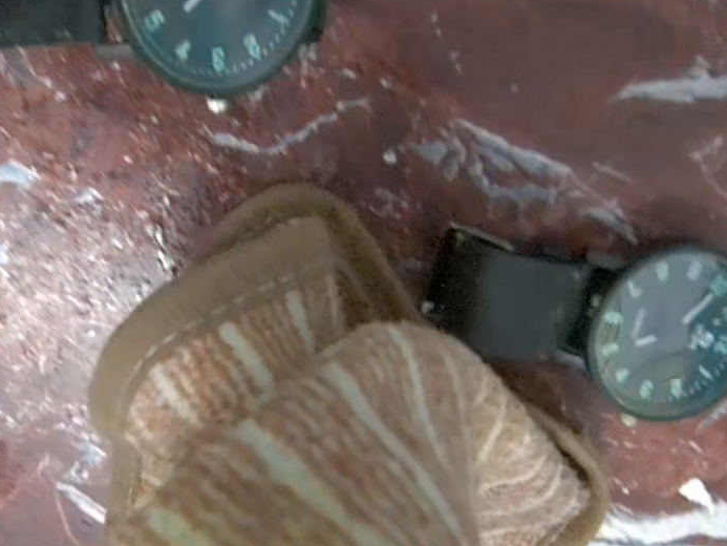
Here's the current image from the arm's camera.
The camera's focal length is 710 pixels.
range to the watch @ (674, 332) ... 17.4 cm
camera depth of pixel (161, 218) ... 16.9 cm
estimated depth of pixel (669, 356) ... 17.7 cm
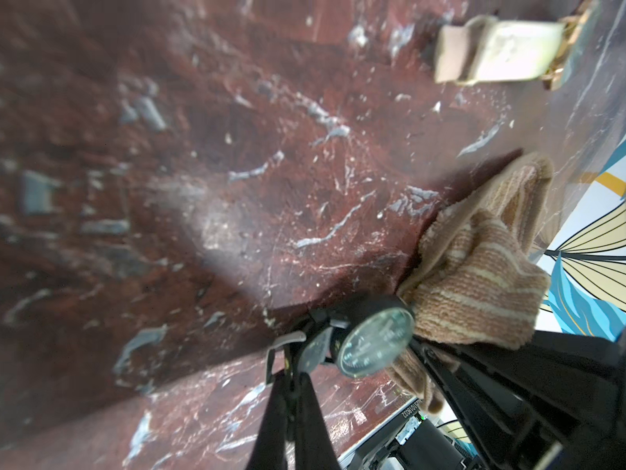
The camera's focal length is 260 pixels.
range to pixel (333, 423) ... 20.3 cm
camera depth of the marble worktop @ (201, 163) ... 5.7 cm
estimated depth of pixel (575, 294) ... 47.2 cm
